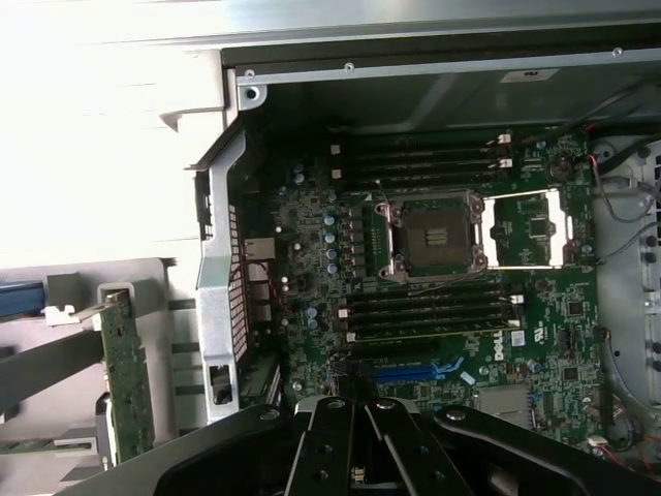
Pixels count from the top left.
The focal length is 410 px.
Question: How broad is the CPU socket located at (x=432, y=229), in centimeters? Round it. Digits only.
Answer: 8

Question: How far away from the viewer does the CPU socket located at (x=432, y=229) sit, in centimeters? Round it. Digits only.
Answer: 35

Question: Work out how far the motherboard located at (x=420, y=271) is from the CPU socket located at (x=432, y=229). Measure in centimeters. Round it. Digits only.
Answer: 4

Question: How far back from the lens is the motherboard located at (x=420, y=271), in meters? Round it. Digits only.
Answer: 0.35

